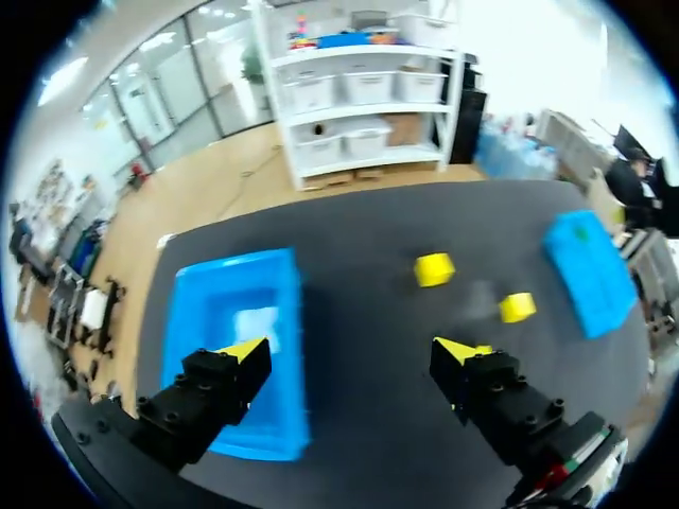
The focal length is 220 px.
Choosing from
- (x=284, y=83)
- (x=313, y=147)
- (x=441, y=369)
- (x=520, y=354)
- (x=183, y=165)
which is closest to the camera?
(x=441, y=369)

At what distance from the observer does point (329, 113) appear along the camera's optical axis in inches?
44.68

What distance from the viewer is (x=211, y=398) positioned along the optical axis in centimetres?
5.5

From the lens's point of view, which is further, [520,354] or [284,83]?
[284,83]

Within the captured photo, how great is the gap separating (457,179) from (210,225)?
1691mm

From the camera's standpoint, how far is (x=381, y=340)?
10.19 inches

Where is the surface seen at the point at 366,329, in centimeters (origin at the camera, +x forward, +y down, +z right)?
(26.8, 8.7, 2.1)

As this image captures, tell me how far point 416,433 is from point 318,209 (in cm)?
37.6

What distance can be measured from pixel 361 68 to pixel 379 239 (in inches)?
55.94

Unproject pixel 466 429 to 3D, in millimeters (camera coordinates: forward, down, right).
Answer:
(182, 205, 140)

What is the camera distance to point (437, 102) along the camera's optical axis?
3.731ft

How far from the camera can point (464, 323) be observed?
0.258m

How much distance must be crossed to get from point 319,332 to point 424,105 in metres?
1.478

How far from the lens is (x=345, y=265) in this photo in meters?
0.322

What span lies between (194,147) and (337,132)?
2809 mm

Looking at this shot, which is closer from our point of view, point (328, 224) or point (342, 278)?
point (342, 278)

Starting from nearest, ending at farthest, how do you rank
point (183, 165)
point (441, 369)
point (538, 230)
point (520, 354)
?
point (441, 369)
point (520, 354)
point (538, 230)
point (183, 165)

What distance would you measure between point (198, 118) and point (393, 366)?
12.081 ft

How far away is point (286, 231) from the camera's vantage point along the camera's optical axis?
368 mm

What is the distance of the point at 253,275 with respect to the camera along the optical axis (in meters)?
0.273

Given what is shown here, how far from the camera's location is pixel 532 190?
399 mm

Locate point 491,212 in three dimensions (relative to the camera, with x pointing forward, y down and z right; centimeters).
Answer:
(36.2, -9.0, 27.3)

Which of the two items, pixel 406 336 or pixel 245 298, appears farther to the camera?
pixel 245 298
